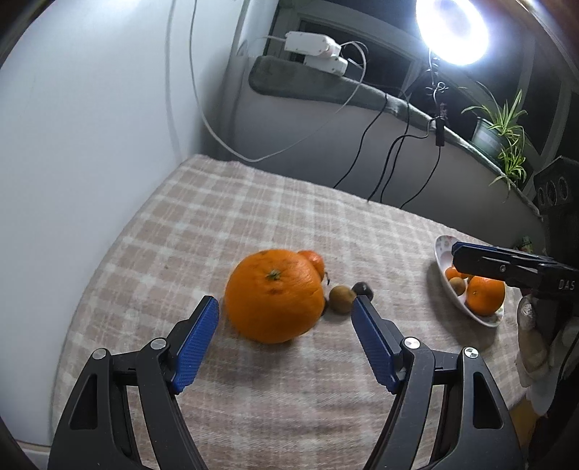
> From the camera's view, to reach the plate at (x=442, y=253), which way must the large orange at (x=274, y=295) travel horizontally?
Right
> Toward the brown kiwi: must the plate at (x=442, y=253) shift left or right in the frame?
Left
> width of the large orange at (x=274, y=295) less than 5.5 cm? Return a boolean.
False
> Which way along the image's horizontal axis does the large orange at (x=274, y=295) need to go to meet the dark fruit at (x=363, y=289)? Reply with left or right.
Right
